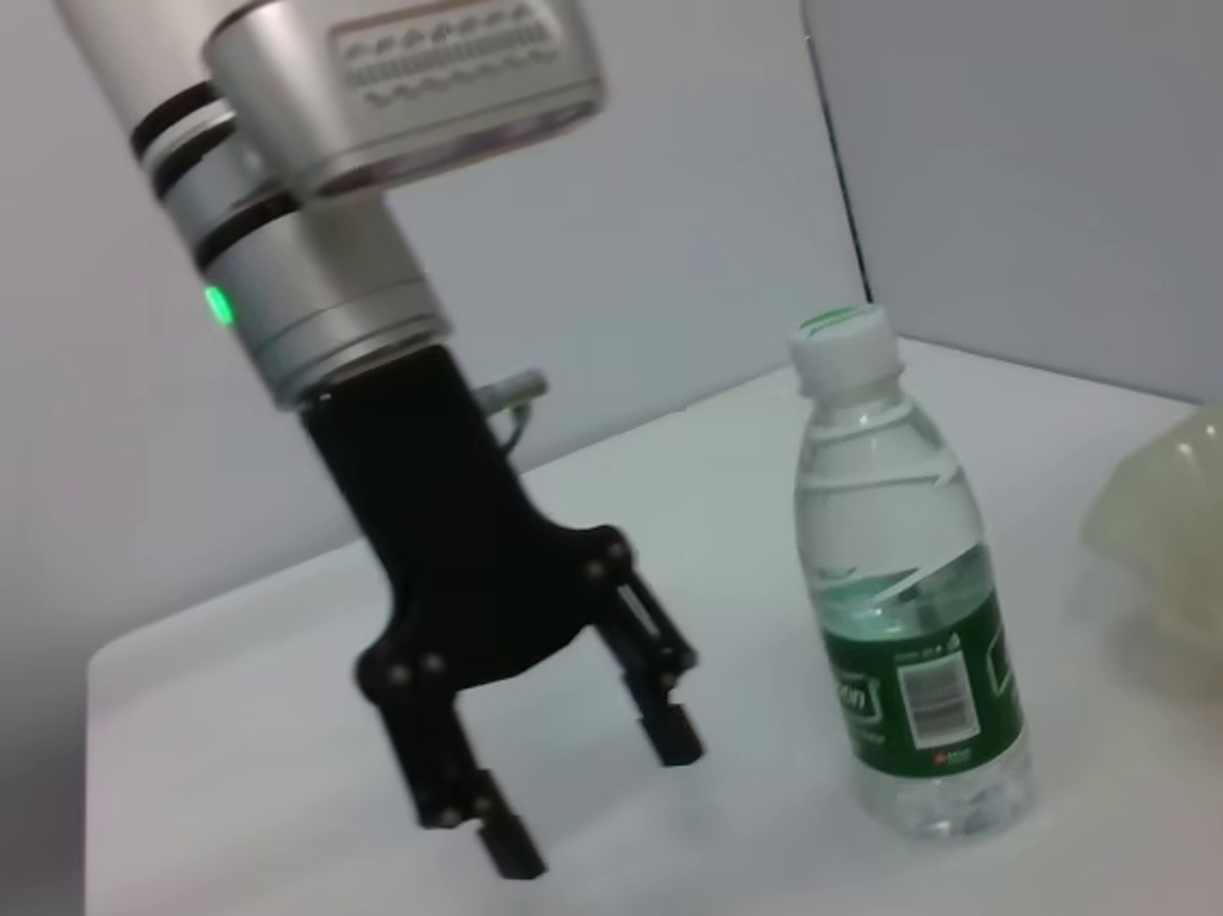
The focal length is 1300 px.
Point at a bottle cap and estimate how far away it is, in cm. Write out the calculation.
Pixel: (842, 348)
Opposite edges: (795, 361), (895, 336)
Size in pixels = √((895 - 795)² + (361 - 336)²) = 103 px
Actual size ≈ 3.1 cm
Distance = focal length × actual size / size in pixels = 1300 × 3.1 / 103 = 39.1 cm
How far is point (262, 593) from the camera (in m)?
0.837
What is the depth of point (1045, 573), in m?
0.587
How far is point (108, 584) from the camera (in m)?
0.842
